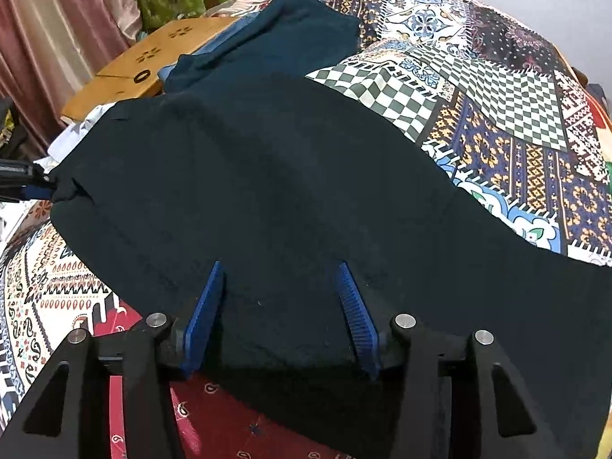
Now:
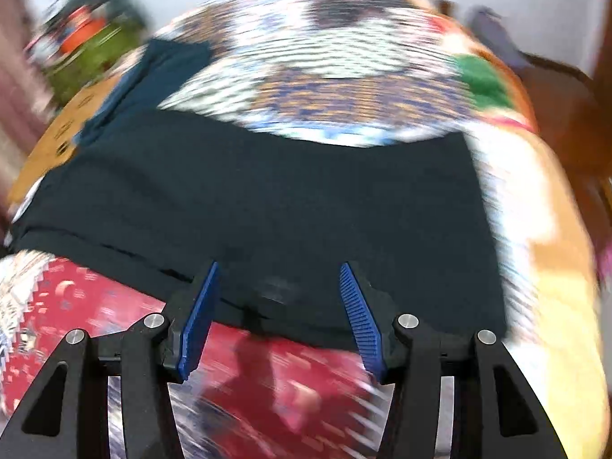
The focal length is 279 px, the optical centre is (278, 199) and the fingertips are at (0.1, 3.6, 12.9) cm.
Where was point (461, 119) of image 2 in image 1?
out of view
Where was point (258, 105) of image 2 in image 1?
[437, 135]
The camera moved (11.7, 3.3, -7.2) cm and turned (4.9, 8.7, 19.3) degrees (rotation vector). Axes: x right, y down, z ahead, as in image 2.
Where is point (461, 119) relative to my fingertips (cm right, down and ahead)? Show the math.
Same point in image 1: out of view, so can't triangulate
Depth ≈ 22.7 cm
Right of the camera ≈ 18.3 cm
Down from the camera ≈ -8.1 cm
Offset = (right, down, depth) - fingertips = (18.3, -8.1, 22.7) - (0.1, 3.6, 12.9) = (18.2, -11.7, 9.8) cm
Between the fingers? no
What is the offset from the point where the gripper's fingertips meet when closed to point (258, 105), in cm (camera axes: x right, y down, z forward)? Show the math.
Same point in image 1: (437, 135)
Lens distortion: too large to triangulate
Depth ≈ 33.5 cm
Right of the camera ≈ -2.5 cm
Down from the camera ≈ -11.8 cm
Offset = (right, down, depth) - fingertips = (-2.5, -11.8, 33.5) - (0.1, 3.6, 12.9) = (-2.6, -15.4, 20.6) cm
Between the fingers? no
